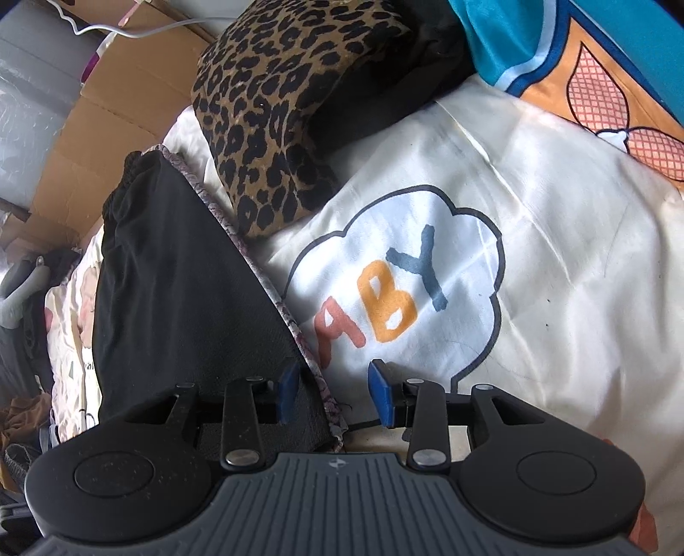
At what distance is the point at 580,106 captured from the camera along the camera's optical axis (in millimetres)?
120

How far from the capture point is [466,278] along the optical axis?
0.158 metres

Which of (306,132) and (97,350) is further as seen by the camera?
(97,350)

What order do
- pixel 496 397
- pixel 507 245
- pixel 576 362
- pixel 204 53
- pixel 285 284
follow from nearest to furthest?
1. pixel 496 397
2. pixel 576 362
3. pixel 507 245
4. pixel 285 284
5. pixel 204 53

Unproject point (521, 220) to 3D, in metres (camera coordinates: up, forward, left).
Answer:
(0.037, 0.146, -0.097)

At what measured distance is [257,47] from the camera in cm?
20.1

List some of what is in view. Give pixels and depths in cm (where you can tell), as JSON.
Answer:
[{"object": "leopard-print cloth", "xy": [290, 102], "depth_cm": 17.5}, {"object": "cream bedsheet", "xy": [555, 278], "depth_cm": 13.1}, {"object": "black garment", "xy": [171, 299], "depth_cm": 28.1}, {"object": "blue patterned cloth", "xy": [555, 42]}]

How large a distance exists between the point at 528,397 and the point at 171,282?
30.9cm

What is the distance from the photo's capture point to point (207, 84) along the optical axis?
0.229 metres

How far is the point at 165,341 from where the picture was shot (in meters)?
0.269

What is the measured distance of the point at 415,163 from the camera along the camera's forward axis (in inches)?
7.16

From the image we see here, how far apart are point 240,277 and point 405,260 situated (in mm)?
119

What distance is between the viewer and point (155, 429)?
0.198 ft

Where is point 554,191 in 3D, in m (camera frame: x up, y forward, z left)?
(0.052, 0.135, -0.115)

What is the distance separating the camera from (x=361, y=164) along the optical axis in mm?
207

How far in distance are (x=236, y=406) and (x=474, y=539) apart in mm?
66

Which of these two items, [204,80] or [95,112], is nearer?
[204,80]

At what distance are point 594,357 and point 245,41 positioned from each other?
33.6cm
